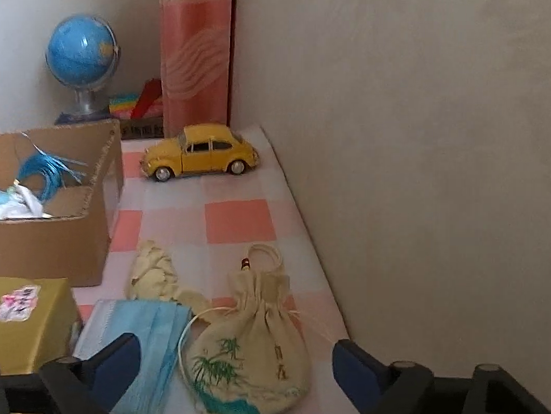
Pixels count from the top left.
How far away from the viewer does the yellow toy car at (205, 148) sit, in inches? 14.4 inches.
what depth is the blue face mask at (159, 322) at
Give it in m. 0.210 meters.
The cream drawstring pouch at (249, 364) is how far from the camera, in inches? 8.2 inches.
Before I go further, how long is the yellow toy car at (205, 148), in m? 0.110 meters.
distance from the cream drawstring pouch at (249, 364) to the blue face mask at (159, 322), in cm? 5.5 centimeters.
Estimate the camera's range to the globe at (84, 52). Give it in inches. 33.2 inches.
